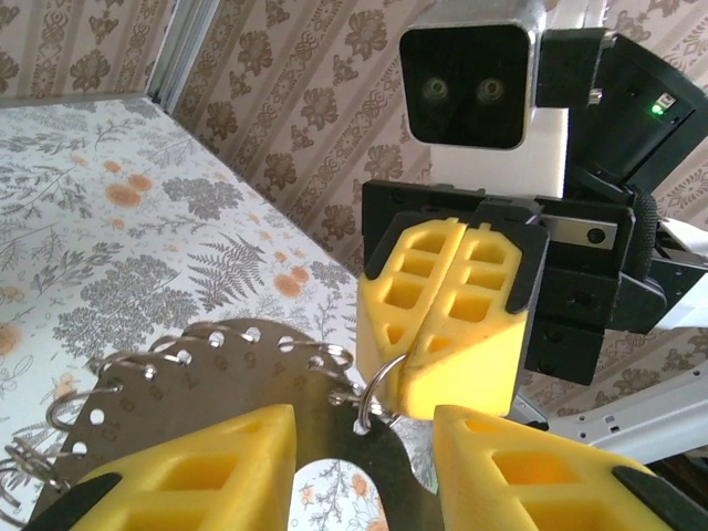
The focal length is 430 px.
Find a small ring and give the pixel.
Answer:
[373,382]

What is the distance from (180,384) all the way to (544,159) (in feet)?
0.472

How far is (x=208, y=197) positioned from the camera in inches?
25.19

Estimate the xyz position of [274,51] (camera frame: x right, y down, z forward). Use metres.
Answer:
(-0.135, -0.350, 0.698)

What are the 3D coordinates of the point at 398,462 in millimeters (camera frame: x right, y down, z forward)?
(10, 47, 103)

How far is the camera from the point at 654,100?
0.187 m

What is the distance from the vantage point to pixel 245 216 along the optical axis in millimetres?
660

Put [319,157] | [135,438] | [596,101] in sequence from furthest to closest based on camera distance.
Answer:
[319,157] → [596,101] → [135,438]

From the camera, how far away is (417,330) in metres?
0.116

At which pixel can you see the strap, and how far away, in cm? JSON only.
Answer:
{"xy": [222, 377], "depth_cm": 10.5}

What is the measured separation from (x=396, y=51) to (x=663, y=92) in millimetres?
519

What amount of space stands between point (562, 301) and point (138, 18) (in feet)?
2.425

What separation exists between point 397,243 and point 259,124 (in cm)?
68.7

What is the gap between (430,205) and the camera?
6.72 inches

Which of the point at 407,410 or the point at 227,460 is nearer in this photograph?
the point at 227,460

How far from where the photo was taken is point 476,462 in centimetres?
6.6

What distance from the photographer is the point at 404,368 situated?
0.355ft

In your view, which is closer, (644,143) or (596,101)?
(596,101)

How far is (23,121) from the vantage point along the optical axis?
0.525m
